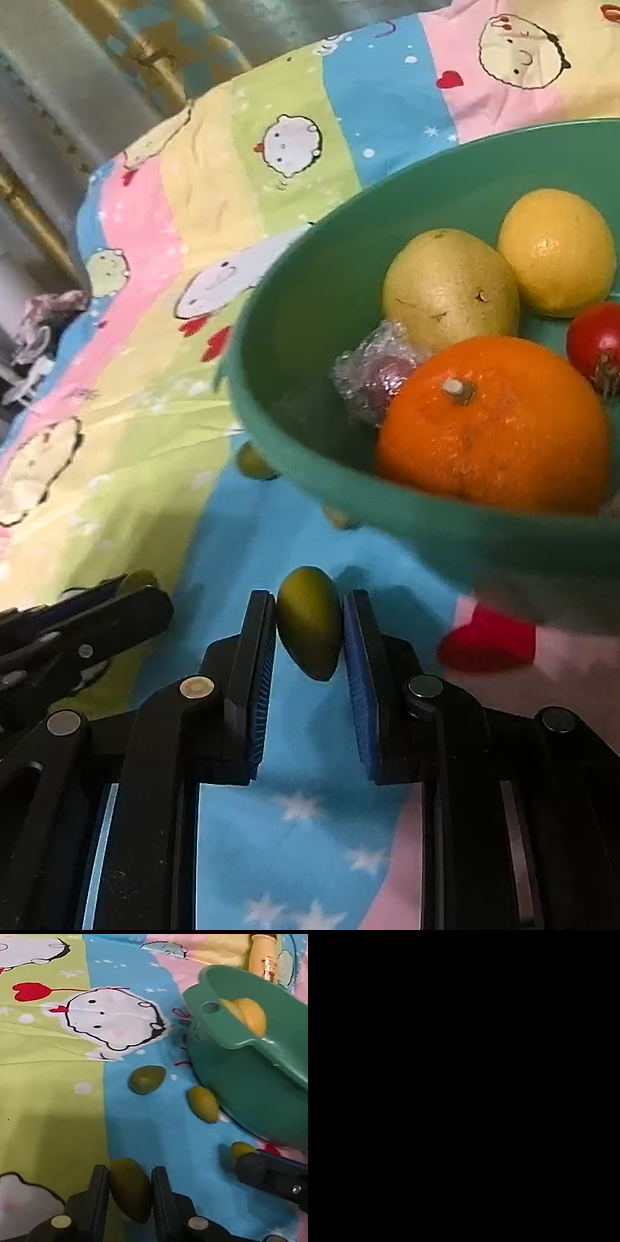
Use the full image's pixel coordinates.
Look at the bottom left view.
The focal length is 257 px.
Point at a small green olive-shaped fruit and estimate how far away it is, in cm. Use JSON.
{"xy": [131, 1196], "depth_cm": 11.1}
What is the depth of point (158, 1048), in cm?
21.8
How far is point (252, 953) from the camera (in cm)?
44.8
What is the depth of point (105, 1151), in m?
0.147
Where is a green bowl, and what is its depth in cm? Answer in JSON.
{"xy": [279, 1104], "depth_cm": 14.2}
